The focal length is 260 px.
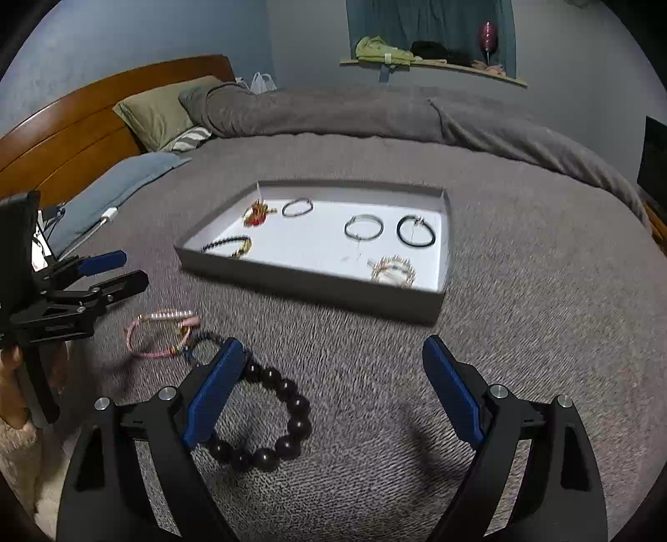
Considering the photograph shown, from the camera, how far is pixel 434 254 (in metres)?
0.253

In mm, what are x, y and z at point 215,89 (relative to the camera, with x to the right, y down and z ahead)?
(-554, -890, 912)

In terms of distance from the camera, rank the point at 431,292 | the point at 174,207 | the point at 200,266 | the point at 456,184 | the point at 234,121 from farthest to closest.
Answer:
the point at 234,121, the point at 174,207, the point at 456,184, the point at 200,266, the point at 431,292

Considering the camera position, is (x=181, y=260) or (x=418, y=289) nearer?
(x=418, y=289)

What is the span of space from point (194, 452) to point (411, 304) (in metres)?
0.186

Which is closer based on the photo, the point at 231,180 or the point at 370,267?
the point at 370,267

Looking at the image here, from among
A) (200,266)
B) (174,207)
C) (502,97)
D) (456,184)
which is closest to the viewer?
(200,266)

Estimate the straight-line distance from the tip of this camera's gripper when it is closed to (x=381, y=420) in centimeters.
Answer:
6.1

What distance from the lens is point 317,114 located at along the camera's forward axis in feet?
2.365

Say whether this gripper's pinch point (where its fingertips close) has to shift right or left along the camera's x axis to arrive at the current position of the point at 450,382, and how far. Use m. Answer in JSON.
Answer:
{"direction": "right", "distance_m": 0.043}

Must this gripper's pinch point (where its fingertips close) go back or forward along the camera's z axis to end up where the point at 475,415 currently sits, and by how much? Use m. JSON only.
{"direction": "back", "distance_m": 0.068}

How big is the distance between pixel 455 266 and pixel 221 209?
310mm

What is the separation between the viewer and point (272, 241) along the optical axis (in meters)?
0.307

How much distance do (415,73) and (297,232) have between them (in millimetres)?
2163

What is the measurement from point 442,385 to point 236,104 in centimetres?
123.7

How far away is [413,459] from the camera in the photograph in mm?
111

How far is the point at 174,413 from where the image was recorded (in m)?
0.061

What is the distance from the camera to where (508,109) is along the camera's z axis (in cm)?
80.1

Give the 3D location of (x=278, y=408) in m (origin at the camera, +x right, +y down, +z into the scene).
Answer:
(-0.034, 0.088, 0.148)

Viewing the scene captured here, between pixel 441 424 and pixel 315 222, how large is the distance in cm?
27.0

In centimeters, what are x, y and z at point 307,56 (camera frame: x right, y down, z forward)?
(-20.5, -195.6, 170.3)

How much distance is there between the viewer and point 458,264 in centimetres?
23.6

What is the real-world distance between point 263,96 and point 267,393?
52.81 inches

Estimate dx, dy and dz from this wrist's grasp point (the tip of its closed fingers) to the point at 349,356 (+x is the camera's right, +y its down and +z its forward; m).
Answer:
(0.012, 0.023, 0.047)

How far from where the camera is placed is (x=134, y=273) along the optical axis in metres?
0.161

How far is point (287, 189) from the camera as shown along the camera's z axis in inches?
15.04

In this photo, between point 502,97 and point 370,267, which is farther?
point 502,97
